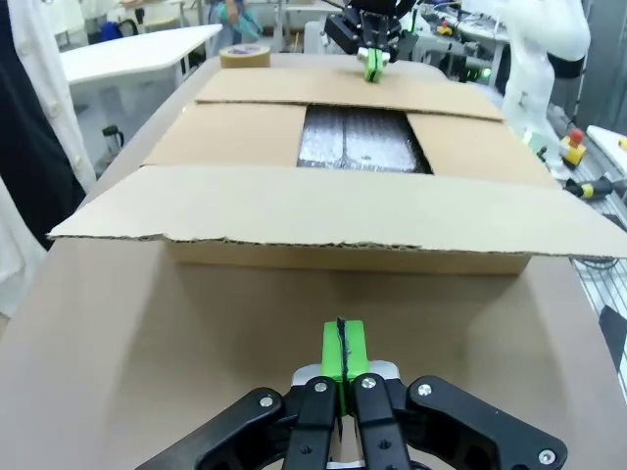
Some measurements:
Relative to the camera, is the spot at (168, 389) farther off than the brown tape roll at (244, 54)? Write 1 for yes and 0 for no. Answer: 0
